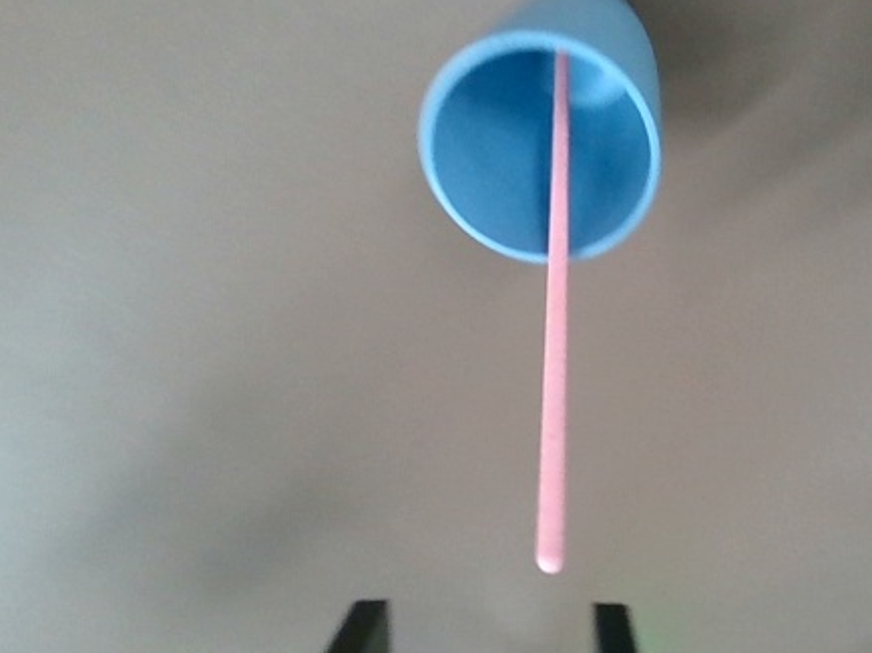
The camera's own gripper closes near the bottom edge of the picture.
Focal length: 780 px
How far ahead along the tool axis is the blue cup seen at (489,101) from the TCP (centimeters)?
16.0 cm
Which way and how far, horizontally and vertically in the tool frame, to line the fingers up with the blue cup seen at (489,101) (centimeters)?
1.0 cm to the left, 14.6 cm up
